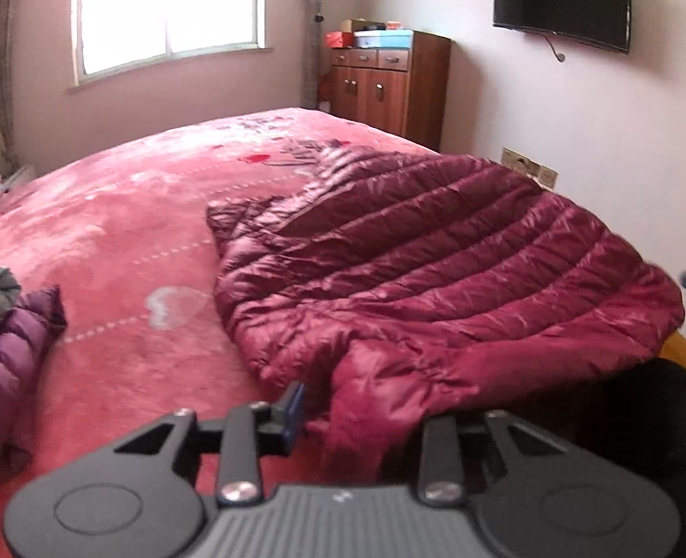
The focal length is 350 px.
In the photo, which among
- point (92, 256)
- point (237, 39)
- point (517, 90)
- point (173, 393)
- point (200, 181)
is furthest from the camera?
point (237, 39)

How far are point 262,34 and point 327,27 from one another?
0.463 metres

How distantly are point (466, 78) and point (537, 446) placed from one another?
6.378 feet

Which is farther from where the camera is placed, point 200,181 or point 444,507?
point 200,181

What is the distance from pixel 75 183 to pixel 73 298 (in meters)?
0.658

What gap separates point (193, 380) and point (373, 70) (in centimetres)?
200.6

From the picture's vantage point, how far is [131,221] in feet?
1.654

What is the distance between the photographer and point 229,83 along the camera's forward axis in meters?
1.991

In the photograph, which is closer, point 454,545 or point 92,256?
point 454,545

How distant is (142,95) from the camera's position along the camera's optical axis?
5.631 ft

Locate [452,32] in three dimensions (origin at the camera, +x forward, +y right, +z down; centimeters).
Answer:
(147.4, 58.9, -136.2)

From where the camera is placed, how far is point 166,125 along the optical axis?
190.2 centimetres

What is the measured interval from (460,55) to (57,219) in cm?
188.8

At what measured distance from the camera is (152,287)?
368 mm

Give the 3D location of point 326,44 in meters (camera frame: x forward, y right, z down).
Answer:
(2.004, -0.110, -1.630)

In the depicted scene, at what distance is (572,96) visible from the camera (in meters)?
1.109

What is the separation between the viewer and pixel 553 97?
3.914ft

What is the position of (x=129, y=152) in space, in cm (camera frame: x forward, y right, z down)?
(96.6, -71.9, -44.9)

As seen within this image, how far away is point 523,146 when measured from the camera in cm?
143.1

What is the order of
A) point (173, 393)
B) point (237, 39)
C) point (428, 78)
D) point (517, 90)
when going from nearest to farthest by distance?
point (173, 393), point (517, 90), point (428, 78), point (237, 39)

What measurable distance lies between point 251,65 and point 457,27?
1350mm

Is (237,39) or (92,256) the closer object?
(92,256)

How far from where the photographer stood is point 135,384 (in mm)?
259
